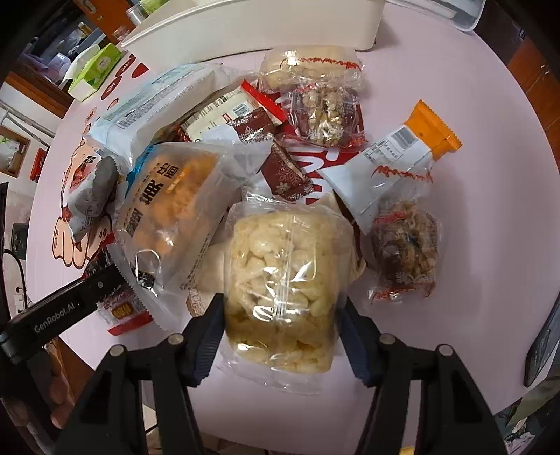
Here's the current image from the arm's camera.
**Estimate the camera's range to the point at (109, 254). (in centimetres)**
14.0

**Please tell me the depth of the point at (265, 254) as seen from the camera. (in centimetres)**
9.9

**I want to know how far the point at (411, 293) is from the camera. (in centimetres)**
12.8

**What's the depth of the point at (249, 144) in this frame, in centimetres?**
14.0

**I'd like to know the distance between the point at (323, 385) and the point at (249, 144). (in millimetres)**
183

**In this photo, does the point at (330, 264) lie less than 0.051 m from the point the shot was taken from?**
No

